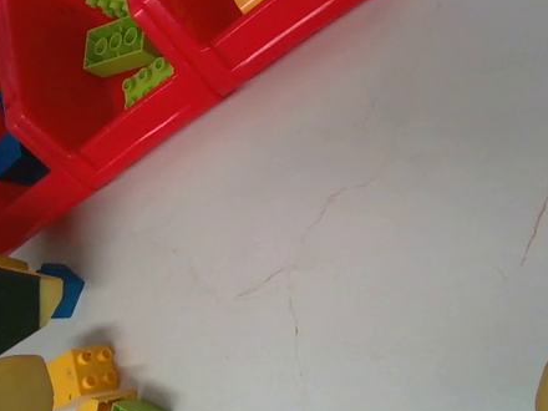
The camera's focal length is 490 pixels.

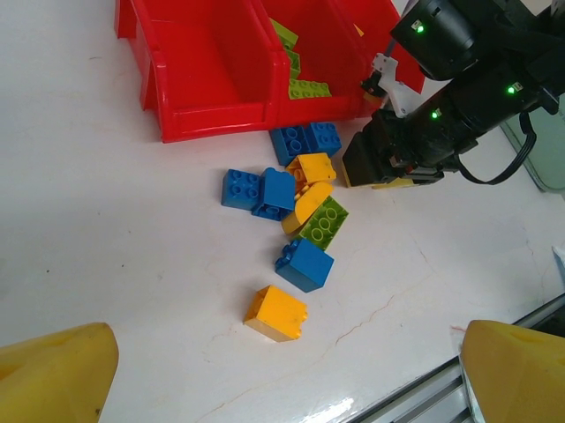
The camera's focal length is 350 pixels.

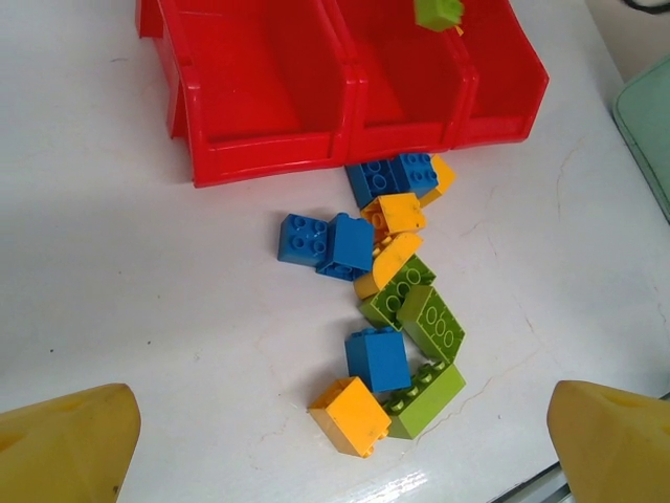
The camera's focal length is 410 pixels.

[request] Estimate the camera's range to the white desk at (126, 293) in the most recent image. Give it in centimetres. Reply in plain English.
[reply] Maybe 25.6 cm.
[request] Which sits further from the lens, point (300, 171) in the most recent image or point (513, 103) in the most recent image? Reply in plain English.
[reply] Point (513, 103) in the most recent image is deeper.
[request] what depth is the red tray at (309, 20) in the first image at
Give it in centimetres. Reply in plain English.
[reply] Maybe 26.3 cm.
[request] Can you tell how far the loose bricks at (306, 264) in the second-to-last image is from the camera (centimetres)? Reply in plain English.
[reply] It's roughly 31.5 cm from the lens.
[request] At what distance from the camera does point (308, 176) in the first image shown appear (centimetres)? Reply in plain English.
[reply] I'd say 28.5 cm.
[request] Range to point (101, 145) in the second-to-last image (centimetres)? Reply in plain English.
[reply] The camera is 30.5 cm from point (101, 145) in the second-to-last image.
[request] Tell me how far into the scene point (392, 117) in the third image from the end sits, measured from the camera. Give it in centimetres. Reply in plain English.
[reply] It's 26.2 cm away.
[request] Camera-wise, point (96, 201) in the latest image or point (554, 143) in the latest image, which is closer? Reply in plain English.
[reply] The closer one is point (96, 201) in the latest image.
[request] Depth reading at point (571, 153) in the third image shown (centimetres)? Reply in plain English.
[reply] Looks like 53.3 cm.
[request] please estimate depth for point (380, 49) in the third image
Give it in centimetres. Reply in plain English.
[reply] Depth: 42.4 cm.
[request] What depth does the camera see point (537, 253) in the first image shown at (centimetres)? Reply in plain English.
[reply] Looks like 21.5 cm.
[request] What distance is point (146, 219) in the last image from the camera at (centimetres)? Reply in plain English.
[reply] The depth is 27.5 cm.
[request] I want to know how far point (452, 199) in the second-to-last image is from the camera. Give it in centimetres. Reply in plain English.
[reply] Roughly 49.9 cm from the viewpoint.
